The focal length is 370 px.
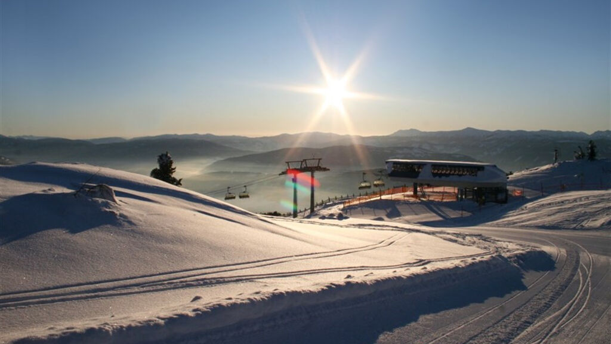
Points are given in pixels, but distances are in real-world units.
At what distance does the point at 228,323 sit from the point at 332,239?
9.60 m

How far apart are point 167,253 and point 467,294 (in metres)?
7.60

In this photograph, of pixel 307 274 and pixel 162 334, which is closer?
pixel 162 334

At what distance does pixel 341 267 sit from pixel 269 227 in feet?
17.9

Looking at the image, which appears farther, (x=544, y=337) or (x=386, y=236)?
(x=386, y=236)

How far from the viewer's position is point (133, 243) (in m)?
9.95

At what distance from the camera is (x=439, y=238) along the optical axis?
19.1 metres

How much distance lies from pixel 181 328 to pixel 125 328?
816mm

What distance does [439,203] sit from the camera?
134 feet

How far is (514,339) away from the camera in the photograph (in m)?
6.91

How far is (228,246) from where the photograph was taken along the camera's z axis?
1127 centimetres

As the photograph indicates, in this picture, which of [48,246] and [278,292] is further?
[48,246]

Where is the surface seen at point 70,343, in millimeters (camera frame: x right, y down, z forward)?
(-3342, 2433, 5309)

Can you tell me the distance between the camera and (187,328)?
6043 millimetres

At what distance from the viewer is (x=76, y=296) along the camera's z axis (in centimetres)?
719

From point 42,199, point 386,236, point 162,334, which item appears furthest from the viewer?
point 386,236

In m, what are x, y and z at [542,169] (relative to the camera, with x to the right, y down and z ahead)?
(33.91, -0.38, 53.47)

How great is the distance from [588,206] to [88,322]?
31.7 meters

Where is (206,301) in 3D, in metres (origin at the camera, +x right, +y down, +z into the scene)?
(-1.81, 2.38, 6.85)

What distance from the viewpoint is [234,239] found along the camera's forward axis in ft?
39.7

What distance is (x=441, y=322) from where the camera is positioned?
292 inches

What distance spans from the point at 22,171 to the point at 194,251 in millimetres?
11500

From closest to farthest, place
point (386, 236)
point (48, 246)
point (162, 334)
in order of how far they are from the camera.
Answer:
point (162, 334), point (48, 246), point (386, 236)
